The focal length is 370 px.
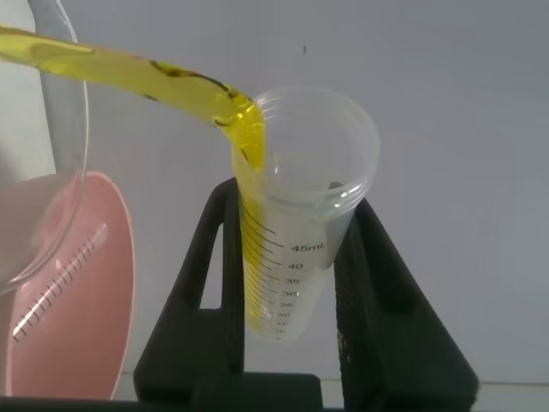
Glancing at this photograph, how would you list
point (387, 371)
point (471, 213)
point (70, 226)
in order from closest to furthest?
1. point (387, 371)
2. point (70, 226)
3. point (471, 213)

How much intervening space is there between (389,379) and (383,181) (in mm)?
265

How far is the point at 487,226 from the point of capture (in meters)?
0.340

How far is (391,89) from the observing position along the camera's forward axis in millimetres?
288

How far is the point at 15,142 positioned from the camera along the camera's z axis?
0.236 metres

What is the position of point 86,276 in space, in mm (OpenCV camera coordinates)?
(-131, 49, 250)

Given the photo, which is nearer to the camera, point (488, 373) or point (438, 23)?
point (438, 23)

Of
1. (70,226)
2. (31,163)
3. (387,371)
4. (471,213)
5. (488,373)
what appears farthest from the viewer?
(488,373)

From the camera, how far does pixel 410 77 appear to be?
0.285m

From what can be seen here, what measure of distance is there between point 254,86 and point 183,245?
0.487 feet

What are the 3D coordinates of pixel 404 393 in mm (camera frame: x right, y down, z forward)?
(22, 32, 64)

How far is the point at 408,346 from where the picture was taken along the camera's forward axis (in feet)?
0.235

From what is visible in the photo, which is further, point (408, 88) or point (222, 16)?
point (408, 88)

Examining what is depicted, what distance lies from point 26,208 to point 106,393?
14.0cm

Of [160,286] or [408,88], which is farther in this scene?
[160,286]

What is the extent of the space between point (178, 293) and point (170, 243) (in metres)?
0.252

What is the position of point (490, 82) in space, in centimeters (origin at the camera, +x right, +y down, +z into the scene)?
(16.4, -9.4, 29.1)

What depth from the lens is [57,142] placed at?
0.284m

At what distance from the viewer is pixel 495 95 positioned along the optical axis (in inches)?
11.62

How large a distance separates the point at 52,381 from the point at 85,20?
24.2 cm

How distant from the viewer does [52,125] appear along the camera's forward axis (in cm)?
27.8

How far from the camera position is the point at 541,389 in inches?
16.67
